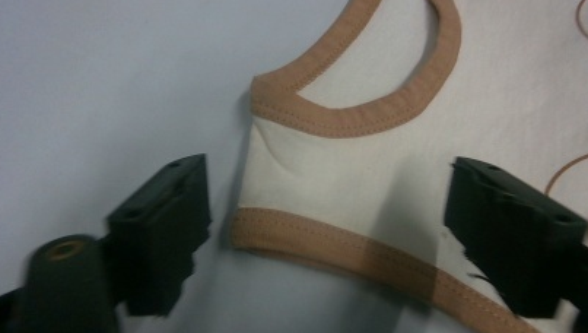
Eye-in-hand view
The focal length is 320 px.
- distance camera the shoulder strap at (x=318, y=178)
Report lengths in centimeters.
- Close to 11.2cm.
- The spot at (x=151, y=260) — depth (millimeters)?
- Approximately 62mm.
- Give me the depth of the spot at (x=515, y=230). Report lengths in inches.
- Maybe 2.6in.
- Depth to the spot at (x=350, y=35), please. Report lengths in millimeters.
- The depth is 134mm.
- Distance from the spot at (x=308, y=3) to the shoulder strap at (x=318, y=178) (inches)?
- 3.2in
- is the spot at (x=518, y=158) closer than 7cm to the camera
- nope
